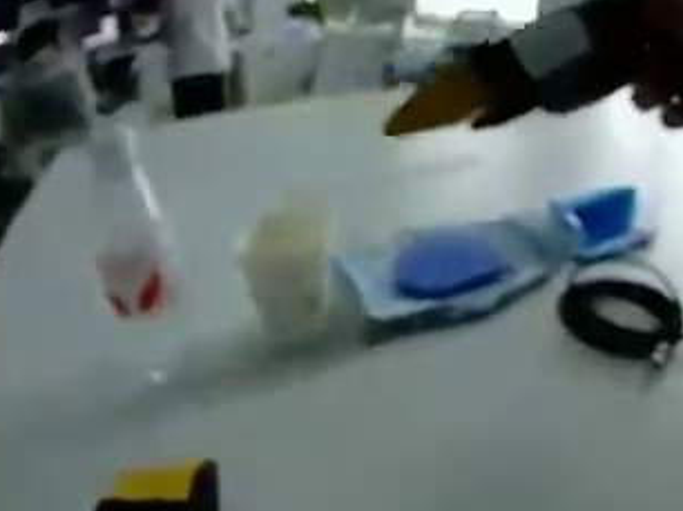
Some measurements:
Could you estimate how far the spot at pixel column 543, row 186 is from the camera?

0.600 metres

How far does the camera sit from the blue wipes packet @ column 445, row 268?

0.406 metres

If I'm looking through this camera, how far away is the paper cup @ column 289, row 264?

0.312 metres

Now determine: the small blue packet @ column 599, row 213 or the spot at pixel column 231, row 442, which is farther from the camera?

The small blue packet @ column 599, row 213

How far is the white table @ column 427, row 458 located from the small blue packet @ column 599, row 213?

0.348 metres

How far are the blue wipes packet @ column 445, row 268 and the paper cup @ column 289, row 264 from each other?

0.156 metres

